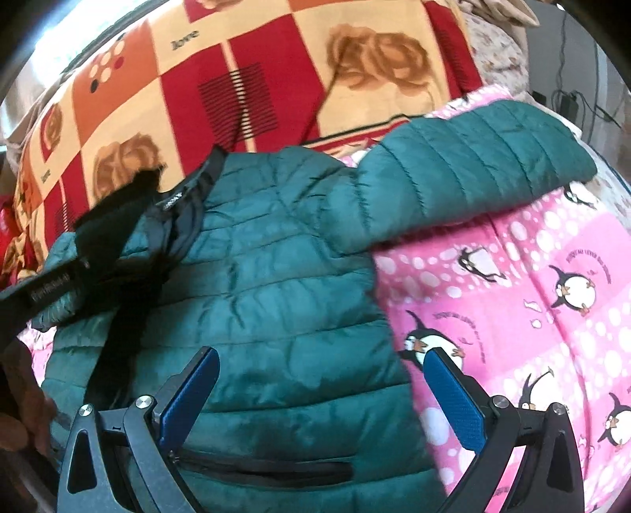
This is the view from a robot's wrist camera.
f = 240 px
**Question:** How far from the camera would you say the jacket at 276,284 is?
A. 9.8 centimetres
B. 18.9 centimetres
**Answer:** B

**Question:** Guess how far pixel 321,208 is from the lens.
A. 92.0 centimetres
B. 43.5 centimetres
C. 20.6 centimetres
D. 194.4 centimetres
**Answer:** C

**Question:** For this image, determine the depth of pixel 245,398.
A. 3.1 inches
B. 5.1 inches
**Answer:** B

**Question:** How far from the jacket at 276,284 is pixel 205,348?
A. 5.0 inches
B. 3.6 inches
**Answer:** B

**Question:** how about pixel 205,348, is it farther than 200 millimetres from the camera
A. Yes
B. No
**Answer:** B

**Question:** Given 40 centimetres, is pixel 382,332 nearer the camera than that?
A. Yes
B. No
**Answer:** A

